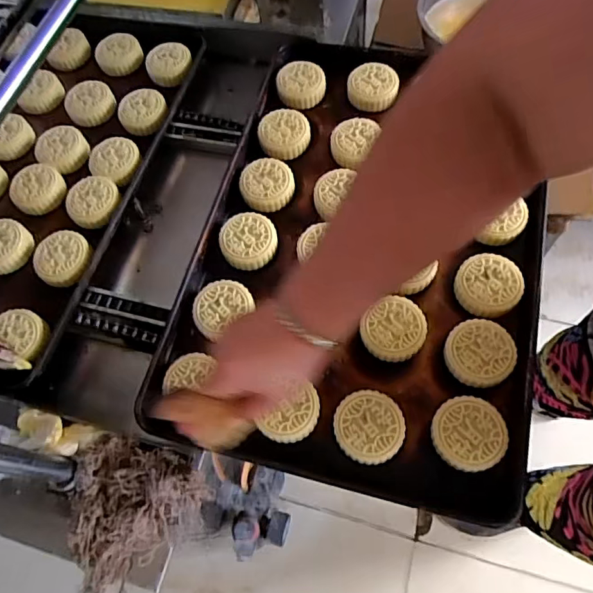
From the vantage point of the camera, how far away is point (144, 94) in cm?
72.0

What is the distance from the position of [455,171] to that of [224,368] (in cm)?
21.0

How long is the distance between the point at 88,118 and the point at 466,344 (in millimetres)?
627

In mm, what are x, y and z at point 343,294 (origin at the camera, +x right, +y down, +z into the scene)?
(35, -2, 359)

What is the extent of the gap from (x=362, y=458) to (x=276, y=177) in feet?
1.195

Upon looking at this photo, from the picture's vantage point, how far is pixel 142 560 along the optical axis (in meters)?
0.501

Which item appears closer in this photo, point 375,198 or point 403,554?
point 375,198

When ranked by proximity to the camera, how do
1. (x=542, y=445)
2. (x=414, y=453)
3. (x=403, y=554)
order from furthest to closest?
(x=542, y=445), (x=403, y=554), (x=414, y=453)

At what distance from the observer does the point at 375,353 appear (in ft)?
1.757

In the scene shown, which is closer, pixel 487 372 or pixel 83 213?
pixel 487 372

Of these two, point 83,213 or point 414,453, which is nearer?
point 414,453

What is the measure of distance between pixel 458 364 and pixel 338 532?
0.698 metres

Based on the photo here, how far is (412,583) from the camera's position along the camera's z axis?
3.401 feet

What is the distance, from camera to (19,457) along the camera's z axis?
44.0 cm

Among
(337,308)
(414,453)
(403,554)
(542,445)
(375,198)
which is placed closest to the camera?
(375,198)

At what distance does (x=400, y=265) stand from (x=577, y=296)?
1157 millimetres

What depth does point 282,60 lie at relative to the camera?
0.736 m

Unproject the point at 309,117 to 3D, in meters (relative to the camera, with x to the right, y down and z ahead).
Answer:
(0.018, -0.261, 0.706)

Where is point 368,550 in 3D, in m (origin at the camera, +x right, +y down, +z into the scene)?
(0.155, 0.550, 1.047)

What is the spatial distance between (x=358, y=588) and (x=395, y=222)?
97.3 centimetres

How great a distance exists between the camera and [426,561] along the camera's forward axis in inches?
41.24

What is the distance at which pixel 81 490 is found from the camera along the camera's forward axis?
0.515m

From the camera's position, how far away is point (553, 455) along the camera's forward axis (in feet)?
3.693
